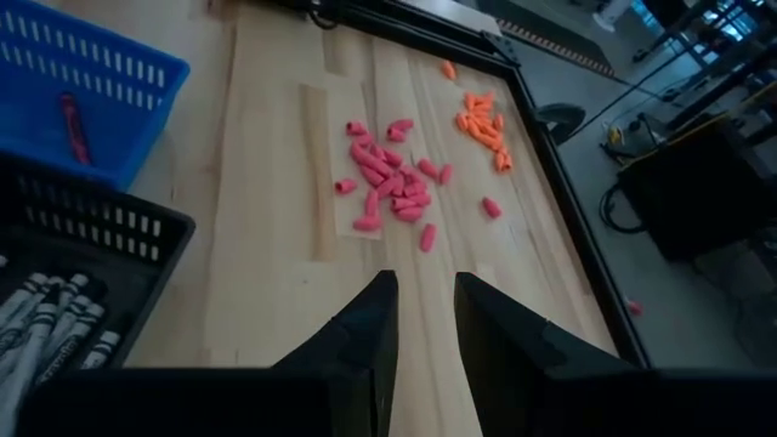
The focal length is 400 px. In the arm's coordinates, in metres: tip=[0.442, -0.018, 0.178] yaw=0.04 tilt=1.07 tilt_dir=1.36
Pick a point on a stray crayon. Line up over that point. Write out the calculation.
Stray crayon: pixel (52, 363)
Going straight down, the gripper lands at: (285, 413)
Offset right in the image ≈ -0.124 m
Offset up in the image ≈ 0.011 m
Image right, in the arm's axes = (cos(yaw), sin(yaw)) = (cos(0.04), sin(0.04)) = (0.999, 0.040)
Image up, in the arm's axes = (-sin(yaw), cos(yaw)) = (-0.040, 0.999)
Move = offset right × image right + offset up × image up = -0.124 × (0.999, 0.040) + 0.011 × (-0.040, 0.999) = (-0.124, 0.006) m
Target = tip + move = (0.442, -0.018) + (-0.124, 0.006) = (0.318, -0.012) m
Length of the move = √((-0.124)² + 0.006²) = 0.124 m
Lined up before the move (within 0.02 m)? 0.124 ≥ 0.02, so no
